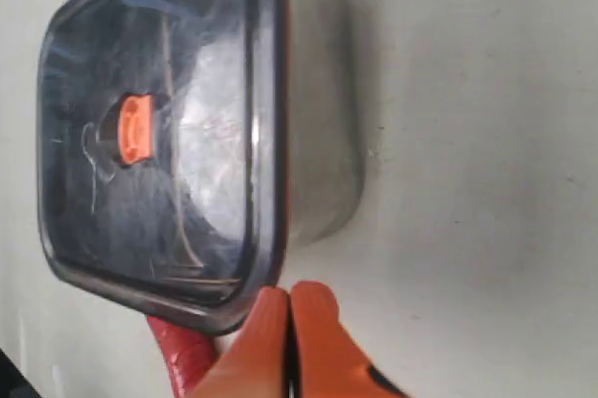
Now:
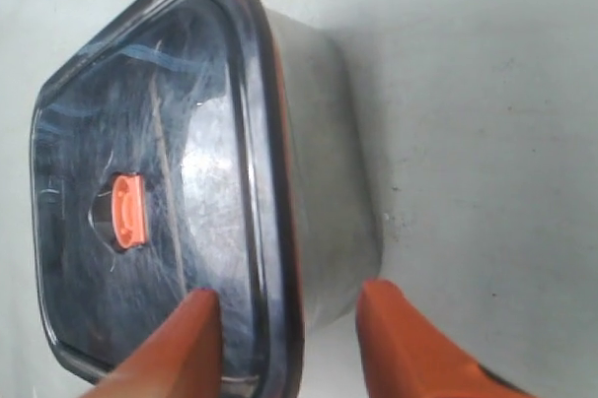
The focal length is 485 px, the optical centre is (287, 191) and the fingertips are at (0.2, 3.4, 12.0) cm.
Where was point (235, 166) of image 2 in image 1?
[241, 85]
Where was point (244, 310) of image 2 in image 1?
[239, 212]
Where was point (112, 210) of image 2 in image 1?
[119, 130]
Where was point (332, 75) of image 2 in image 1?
[335, 19]
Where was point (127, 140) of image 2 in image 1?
[140, 62]
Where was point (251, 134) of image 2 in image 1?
[259, 56]
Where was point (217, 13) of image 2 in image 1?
out of view
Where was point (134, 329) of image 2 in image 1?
[133, 237]
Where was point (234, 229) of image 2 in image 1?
[235, 140]
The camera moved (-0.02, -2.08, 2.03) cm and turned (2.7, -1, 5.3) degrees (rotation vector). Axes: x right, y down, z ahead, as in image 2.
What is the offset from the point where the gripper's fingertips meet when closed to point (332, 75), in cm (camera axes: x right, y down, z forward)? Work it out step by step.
In image 1: (335, 19)
Lens distortion: small
Without the rotation = (335, 19) rotated by (-2.7, 1, -5.3) degrees = (328, 40)
Disparity in y = 40 - 75 = -35 px
Pixels from centre = 40 - 191 = -151 px
Depth = (focal length * move down - pixels from centre * move ahead) / disparity = (485 * (-2.08) - (-151) * 2.03) / (-35) = (-1008.8 - (-306.53)) / (-35) = -702.27 / (-35) = 20.1 cm
Right of the camera = (x - centre x) * depth / focal length = (332 - 287) * 20.1 / 485 = 1.9 cm
Down from the camera = (y - centre y) * depth / focal length = (75 - 191) * 20.1 / 485 = -4.8 cm
Offset = (right, down, depth) - fingertips = (1.9, -4.8, 20.1) - (0.2, 3.4, 12.0) = (1.7, -8.2, 8.1) cm
Between the fingers? no
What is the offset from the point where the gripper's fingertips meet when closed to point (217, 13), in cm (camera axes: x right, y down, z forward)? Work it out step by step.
In image 1: out of view, so can't triangulate
Depth by eye: about 14.4 cm
Right of the camera = (x - centre x) * depth / focal length = (217 - 287) * 14.4 / 485 = -2.1 cm
Down from the camera = (y - centre y) * depth / focal length = (13 - 191) * 14.4 / 485 = -5.3 cm
Offset = (right, down, depth) - fingertips = (-2.1, -5.3, 14.4) - (0.2, 3.4, 12.0) = (-2.3, -8.7, 2.4) cm
Between the fingers? no
